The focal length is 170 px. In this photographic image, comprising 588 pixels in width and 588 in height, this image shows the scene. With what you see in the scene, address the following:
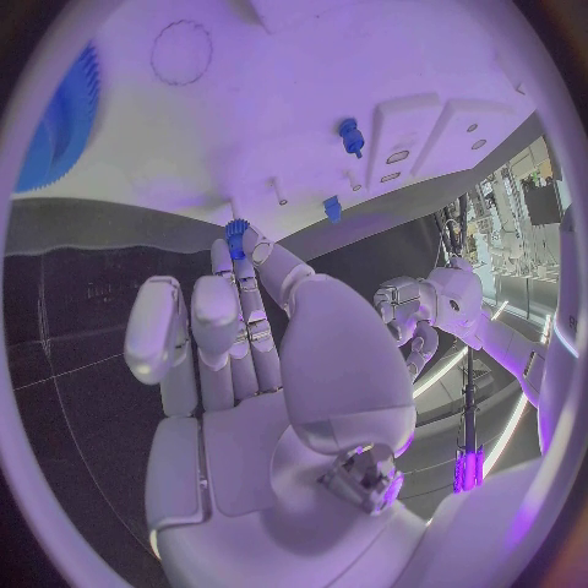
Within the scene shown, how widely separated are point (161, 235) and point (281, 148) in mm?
134

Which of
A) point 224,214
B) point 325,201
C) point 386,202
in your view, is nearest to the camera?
point 224,214

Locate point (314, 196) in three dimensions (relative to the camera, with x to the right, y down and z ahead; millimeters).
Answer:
(29, -89, 176)

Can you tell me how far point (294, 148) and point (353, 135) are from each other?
4.1 cm

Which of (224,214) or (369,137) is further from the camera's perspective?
(224,214)

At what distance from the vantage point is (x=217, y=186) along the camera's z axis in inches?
4.25

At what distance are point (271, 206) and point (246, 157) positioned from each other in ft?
0.25

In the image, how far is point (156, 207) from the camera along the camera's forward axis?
9.5 cm

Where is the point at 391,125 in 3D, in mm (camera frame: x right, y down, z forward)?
(72, -94, 79)

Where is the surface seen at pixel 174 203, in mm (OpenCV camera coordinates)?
(-88, -56, 102)

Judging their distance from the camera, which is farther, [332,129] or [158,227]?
[158,227]

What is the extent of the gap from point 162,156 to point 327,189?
6.26 inches

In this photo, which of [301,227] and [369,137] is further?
[301,227]

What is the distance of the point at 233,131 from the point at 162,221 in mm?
94

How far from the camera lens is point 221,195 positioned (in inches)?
4.70

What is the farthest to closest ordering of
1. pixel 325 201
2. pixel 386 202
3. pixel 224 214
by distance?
pixel 386 202
pixel 325 201
pixel 224 214

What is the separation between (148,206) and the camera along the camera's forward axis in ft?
0.29

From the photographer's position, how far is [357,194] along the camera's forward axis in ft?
0.65

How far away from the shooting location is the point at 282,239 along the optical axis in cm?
29.5

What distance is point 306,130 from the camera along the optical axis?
8.5 cm

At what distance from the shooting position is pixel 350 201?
21.9cm

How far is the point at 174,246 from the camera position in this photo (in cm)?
16.5

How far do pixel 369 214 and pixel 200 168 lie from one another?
32.7cm
